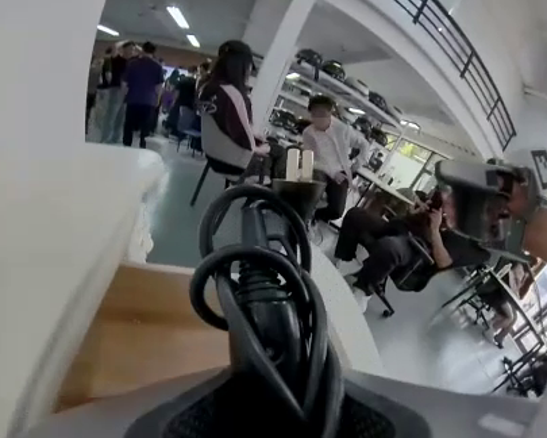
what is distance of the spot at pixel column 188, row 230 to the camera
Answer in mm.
1457 mm, roughly.
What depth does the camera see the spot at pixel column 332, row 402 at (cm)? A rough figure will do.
That's 6 cm.
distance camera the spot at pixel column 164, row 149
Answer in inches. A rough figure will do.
Close to 119 in.
